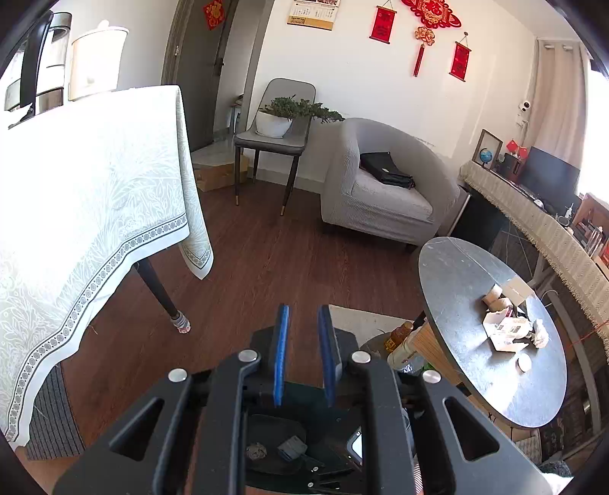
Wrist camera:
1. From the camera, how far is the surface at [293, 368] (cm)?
68.1 centimeters
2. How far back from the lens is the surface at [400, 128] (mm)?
1380 millimeters
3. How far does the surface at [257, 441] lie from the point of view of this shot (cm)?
46.2 centimeters
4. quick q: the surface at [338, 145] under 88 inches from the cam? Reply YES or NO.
YES
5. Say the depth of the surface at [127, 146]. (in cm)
22.6 centimeters
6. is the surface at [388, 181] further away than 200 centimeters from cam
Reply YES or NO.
NO
